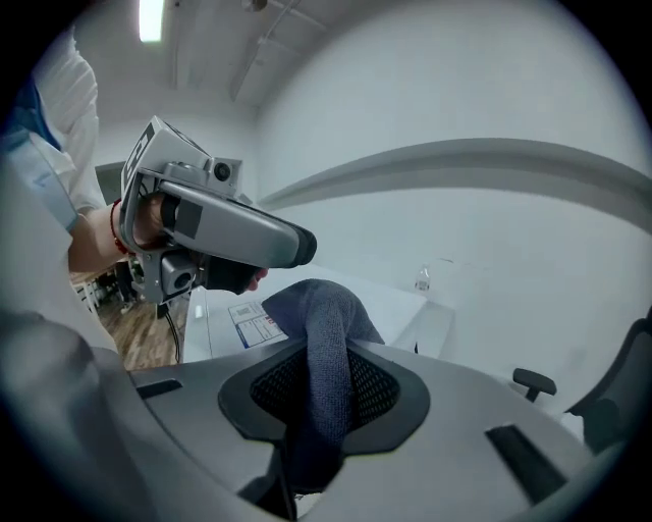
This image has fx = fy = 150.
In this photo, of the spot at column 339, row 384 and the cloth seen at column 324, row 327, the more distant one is the cloth seen at column 324, row 327.
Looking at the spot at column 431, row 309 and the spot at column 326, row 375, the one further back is the spot at column 431, row 309.
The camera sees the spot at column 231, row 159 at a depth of 1800 millimetres.
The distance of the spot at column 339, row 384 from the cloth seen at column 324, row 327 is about 35 millimetres.
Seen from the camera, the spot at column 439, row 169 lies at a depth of 565 millimetres.
